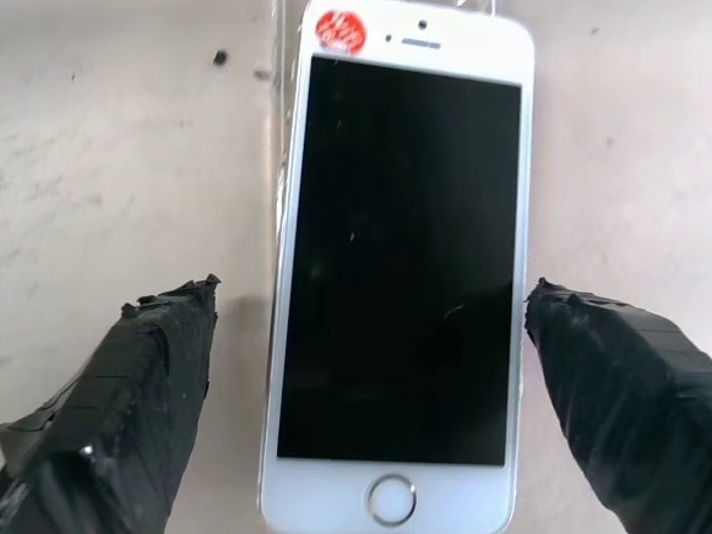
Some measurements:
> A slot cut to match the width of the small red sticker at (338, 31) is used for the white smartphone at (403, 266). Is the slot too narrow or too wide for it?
too narrow
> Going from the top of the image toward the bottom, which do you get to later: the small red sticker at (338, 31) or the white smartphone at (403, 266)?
the white smartphone
